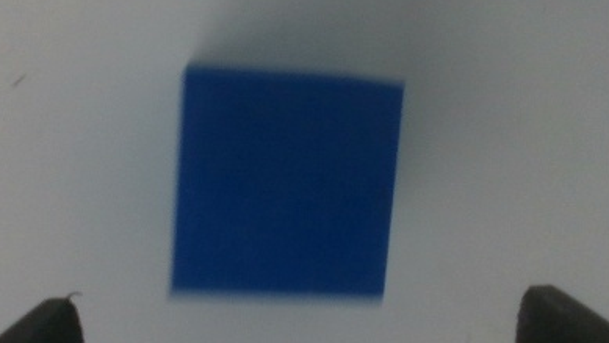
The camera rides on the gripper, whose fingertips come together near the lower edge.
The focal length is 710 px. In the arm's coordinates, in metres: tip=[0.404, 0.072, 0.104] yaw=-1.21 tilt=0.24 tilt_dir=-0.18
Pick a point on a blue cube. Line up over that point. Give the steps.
Blue cube: at (287, 184)
Where the gripper would land: (274, 262)
Offset right in the picture ≈ 0.004 m
Offset up in the picture ≈ 0.018 m
Picture right, in the arm's axes = (cos(yaw), sin(yaw)) = (cos(-1.21), sin(-1.21)) = (0.353, -0.936)
Picture up, in the arm's axes = (-sin(yaw), cos(yaw)) = (0.936, 0.353)
Move = offset right × picture right + offset up × picture up = 0.004 × (0.353, -0.936) + 0.018 × (0.936, 0.353) = (0.018, 0.003) m
Target = tip + move = (0.404, 0.072) + (0.018, 0.003) = (0.422, 0.075) m
Distance to move = √(0.018² + 0.003²) = 0.018 m
Lined up before moving (within 0.02 m)? 0.018 < 0.02, so yes
